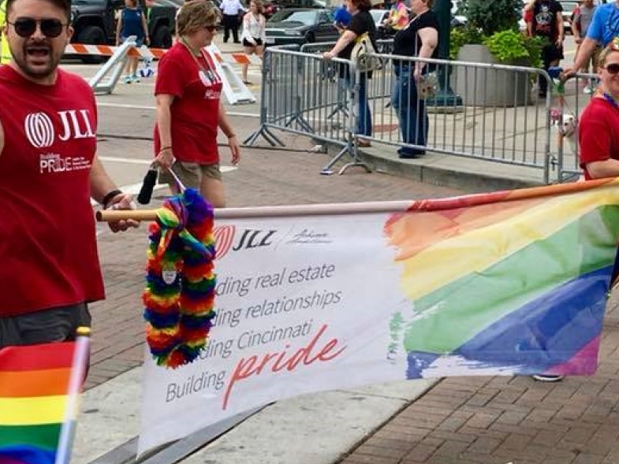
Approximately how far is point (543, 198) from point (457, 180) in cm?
736

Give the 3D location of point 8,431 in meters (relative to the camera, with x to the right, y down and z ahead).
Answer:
(-0.70, 0.46, 3.42)

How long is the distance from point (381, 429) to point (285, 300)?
99 centimetres

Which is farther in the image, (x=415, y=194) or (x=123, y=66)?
(x=123, y=66)

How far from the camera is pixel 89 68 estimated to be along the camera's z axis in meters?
30.7

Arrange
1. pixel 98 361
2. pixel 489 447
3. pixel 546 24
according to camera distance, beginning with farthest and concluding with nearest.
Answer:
pixel 546 24 → pixel 98 361 → pixel 489 447

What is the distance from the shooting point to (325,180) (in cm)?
1435

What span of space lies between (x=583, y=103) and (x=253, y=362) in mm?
13395

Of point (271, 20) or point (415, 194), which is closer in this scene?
point (415, 194)

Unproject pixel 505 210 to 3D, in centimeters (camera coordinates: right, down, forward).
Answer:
(83, -9, 637)

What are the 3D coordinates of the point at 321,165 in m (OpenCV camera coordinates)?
(0.12, -0.70, 15.48)

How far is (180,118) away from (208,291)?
3.67 meters

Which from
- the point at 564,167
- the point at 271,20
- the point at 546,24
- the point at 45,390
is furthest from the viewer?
the point at 271,20

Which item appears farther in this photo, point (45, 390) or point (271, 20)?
point (271, 20)

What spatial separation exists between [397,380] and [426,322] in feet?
0.88

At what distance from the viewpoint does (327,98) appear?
1587 cm

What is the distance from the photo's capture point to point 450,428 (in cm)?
644

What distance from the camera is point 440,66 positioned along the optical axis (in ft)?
51.8

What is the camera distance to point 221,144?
56.0ft

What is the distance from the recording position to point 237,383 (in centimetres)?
555

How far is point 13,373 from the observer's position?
11.5 ft

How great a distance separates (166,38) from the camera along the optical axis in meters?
37.3

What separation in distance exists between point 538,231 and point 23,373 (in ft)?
11.2
